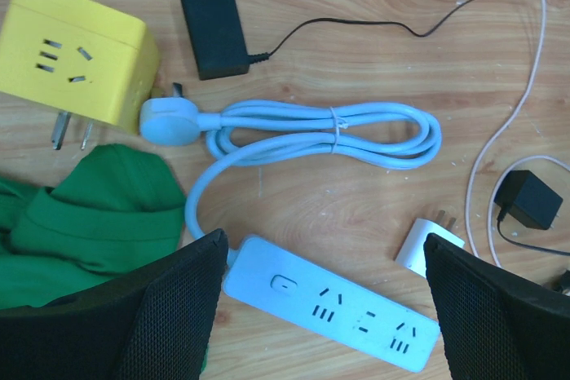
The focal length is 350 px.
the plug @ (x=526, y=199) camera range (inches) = 12.0
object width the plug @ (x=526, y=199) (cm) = 5.5
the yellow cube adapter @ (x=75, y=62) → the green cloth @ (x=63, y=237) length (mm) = 96
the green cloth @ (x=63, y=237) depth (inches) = 7.8
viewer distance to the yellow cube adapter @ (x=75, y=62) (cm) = 17.6
